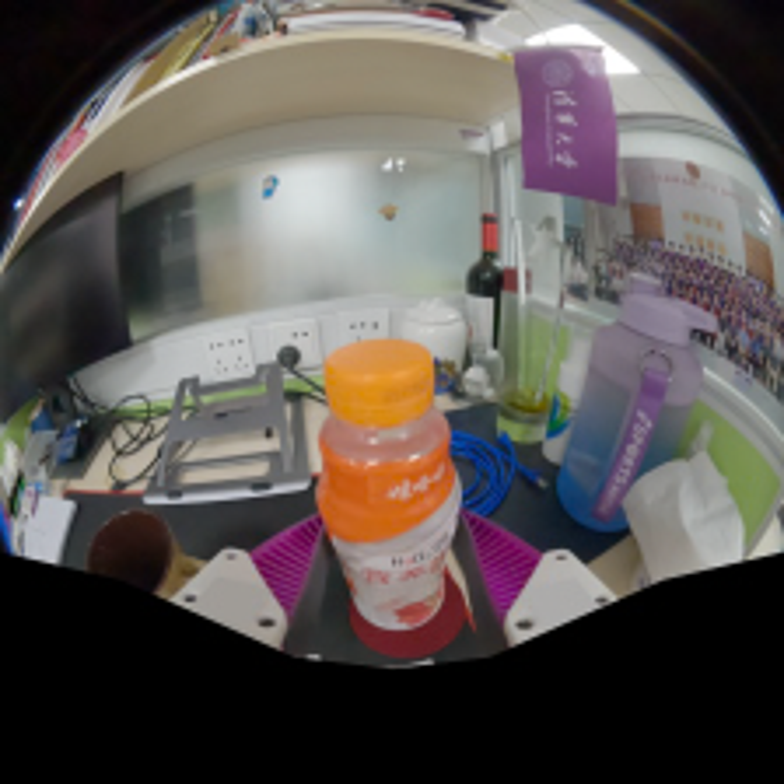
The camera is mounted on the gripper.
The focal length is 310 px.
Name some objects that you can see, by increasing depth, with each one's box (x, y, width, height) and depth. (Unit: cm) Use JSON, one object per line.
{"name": "purple blue water bottle", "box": [556, 280, 162, 252], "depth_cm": 14.3}
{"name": "gray laptop stand", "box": [144, 364, 168, 140], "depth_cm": 32.0}
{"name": "blue coiled cable", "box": [452, 430, 94, 88], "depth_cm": 32.6}
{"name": "white ceramic jar", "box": [402, 298, 67, 94], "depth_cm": 40.7}
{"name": "dark wine bottle", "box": [466, 214, 38, 132], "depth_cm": 43.5}
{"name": "white power socket", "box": [203, 329, 53, 53], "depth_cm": 44.5}
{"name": "white power socket", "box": [270, 318, 52, 53], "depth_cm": 46.2}
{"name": "white power socket", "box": [340, 308, 48, 38], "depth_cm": 48.5}

